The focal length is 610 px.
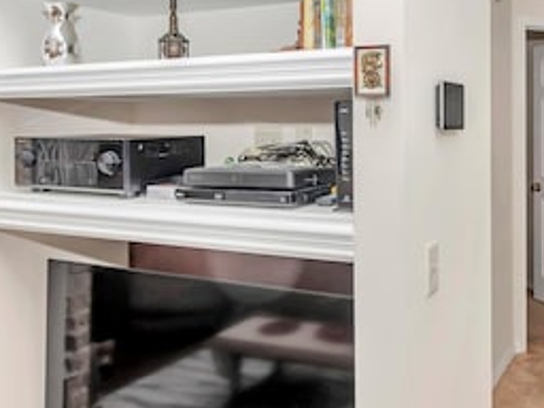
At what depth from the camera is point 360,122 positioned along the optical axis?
4.56 ft

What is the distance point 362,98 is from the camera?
4.50ft

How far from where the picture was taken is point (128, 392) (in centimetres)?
227

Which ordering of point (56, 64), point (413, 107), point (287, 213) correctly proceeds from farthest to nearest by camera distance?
point (56, 64), point (287, 213), point (413, 107)

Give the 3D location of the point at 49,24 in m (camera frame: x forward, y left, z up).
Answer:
(2.16, 0.72, 0.61)

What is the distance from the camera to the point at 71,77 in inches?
77.8

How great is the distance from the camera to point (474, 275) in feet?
6.02

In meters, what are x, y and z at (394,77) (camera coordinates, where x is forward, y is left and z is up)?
(1.31, -0.27, 0.28)

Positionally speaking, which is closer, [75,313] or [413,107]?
[413,107]

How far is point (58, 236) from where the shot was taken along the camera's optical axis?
94.9 inches

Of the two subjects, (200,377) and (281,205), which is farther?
(200,377)

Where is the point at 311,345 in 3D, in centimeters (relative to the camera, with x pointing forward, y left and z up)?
(184, -13, -39)

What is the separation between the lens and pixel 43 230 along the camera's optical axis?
6.88ft

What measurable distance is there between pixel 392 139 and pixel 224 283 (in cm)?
87

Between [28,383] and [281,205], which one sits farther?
[28,383]

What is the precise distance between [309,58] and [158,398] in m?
1.28

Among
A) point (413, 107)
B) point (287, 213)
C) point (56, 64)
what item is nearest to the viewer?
point (413, 107)

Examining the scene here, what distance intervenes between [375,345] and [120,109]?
151 cm

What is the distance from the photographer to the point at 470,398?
1.81 m

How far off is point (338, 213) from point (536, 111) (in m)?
3.33

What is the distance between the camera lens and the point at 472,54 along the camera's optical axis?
1.74 meters

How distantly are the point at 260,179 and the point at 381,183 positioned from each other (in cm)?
43

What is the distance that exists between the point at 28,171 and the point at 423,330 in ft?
4.65
